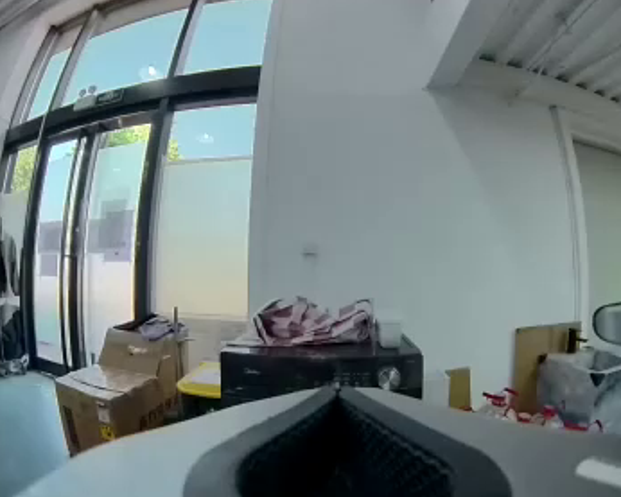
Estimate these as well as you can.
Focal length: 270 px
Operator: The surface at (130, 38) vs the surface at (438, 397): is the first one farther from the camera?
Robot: Yes
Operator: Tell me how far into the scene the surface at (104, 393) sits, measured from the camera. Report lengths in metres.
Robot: About 1.06m
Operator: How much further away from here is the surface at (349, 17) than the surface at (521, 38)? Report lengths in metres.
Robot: About 0.47m
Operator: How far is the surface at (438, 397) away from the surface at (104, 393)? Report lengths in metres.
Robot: About 1.65m
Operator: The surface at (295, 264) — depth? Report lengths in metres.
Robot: About 1.57m
